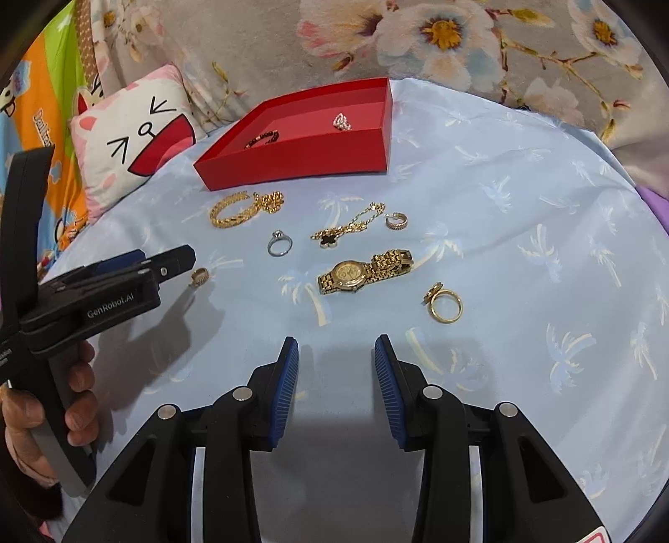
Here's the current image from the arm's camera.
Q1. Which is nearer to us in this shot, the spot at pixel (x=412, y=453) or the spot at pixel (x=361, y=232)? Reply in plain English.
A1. The spot at pixel (x=412, y=453), I think.

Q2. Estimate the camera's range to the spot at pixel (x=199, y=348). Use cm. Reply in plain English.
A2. I'd say 15.0 centimeters.

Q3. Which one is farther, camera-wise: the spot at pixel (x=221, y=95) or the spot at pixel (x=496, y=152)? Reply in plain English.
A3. The spot at pixel (x=221, y=95) sits farther back.

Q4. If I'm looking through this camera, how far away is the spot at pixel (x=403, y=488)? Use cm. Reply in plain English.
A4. 8.4 centimeters or so.

